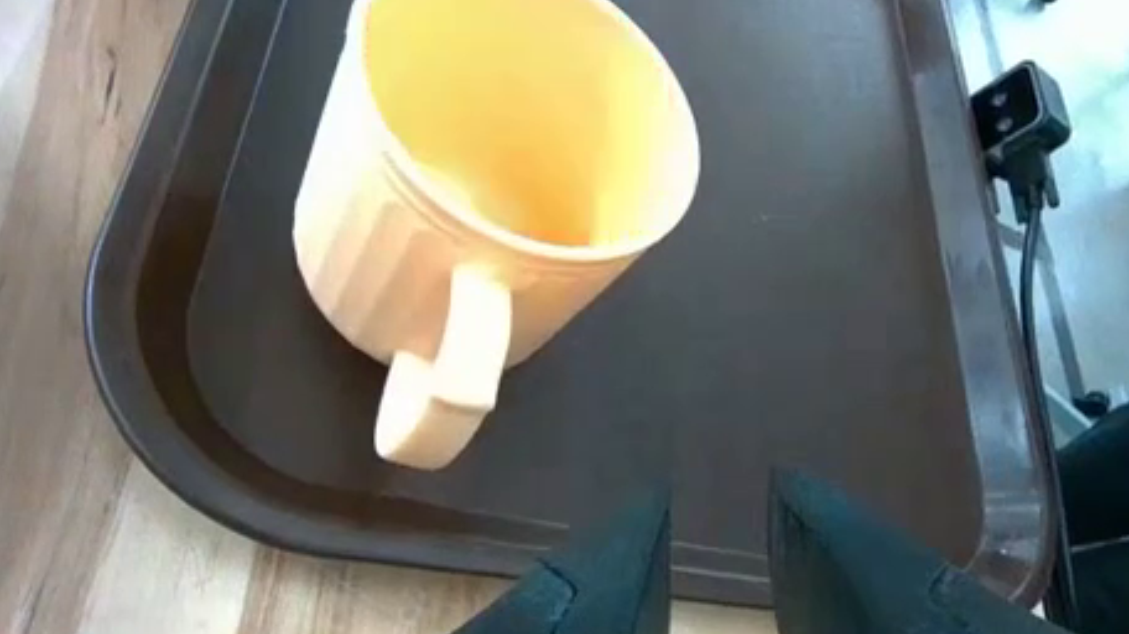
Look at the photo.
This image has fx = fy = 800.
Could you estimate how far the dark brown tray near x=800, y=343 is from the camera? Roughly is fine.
About 13in from the camera.
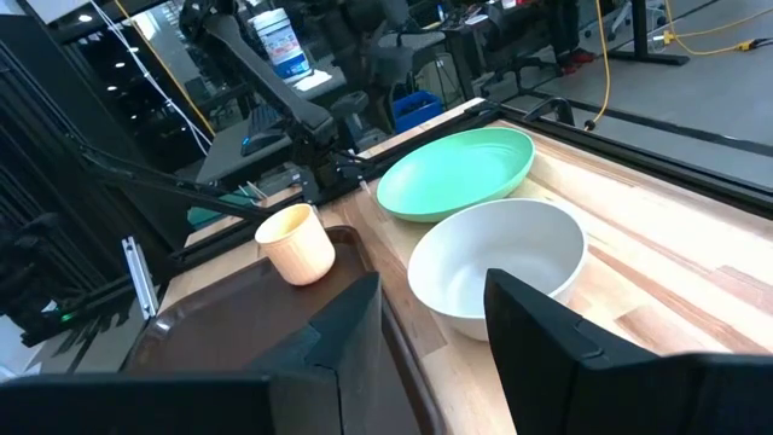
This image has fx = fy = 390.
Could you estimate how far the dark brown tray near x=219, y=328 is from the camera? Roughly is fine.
About 22in from the camera.
